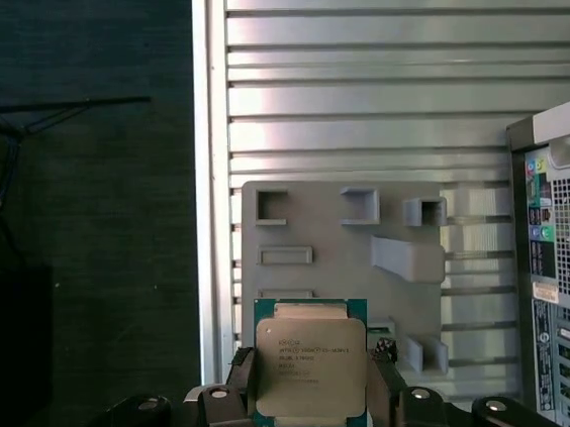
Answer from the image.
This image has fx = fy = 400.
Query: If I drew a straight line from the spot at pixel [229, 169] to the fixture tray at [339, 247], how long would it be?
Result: Approx. 148 mm
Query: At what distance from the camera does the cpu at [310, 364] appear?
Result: Approx. 155 mm
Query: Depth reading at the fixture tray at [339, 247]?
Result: Approx. 436 mm
